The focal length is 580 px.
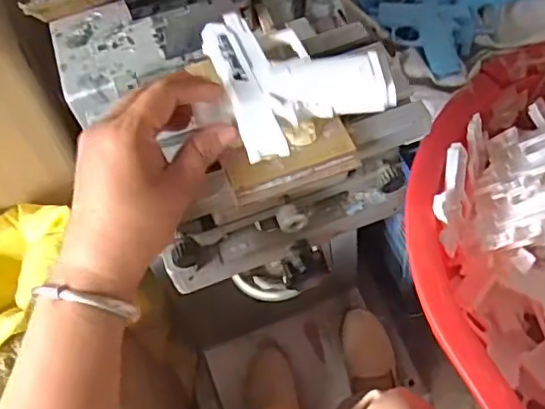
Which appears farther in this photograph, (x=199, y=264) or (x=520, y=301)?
(x=520, y=301)

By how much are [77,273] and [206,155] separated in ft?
0.333

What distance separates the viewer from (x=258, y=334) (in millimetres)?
1138

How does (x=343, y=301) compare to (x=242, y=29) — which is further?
(x=343, y=301)

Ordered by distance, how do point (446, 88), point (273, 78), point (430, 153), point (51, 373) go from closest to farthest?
point (51, 373) < point (273, 78) < point (430, 153) < point (446, 88)

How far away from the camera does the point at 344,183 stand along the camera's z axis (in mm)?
447

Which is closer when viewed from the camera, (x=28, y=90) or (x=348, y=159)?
(x=348, y=159)

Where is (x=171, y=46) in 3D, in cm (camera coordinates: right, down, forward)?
(-9.8, -15.4, 56.7)

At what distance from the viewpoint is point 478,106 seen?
2.404 ft

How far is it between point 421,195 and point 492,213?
0.424 ft

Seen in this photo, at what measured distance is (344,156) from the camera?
1.285 feet

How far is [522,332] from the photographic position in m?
0.727

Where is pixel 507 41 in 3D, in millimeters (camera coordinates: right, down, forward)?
(340, -235, 815)

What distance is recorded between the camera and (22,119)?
763 mm

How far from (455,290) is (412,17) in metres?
0.394

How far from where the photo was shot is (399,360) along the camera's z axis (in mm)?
1124

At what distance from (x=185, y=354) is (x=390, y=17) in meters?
0.713

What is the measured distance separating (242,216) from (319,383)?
0.742 meters

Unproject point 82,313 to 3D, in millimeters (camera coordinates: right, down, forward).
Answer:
(-100, 58, 314)

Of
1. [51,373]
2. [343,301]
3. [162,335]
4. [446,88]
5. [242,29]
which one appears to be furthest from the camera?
[343,301]

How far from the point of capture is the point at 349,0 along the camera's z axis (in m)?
0.789

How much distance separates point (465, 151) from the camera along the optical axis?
0.707 meters

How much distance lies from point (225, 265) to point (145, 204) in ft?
0.422
